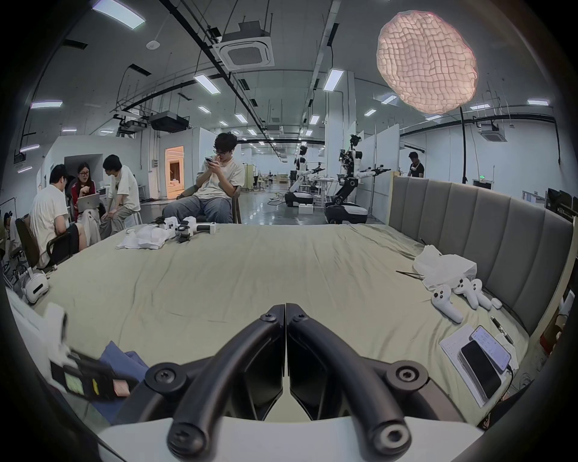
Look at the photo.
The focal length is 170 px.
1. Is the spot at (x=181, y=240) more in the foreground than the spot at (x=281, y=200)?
yes
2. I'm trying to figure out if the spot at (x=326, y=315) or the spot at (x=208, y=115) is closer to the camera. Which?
spot at (x=326, y=315)
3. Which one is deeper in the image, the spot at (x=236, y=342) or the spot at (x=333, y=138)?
spot at (x=333, y=138)
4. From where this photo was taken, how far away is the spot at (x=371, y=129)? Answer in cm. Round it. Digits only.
589
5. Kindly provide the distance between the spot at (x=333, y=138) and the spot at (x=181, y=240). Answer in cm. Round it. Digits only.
589
